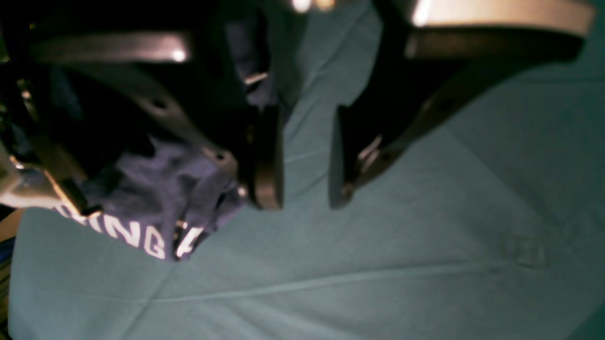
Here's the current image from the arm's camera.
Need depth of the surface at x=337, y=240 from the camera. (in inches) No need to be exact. Somewhere near 10 in.
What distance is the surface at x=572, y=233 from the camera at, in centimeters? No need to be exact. Its depth is about 22 cm.
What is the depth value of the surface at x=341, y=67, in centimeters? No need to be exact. Looks like 20 cm.
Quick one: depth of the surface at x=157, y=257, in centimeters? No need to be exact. It's roughly 28 cm from the lens.
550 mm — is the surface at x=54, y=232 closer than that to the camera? Yes
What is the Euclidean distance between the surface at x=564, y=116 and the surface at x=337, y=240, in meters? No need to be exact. About 0.21 m.
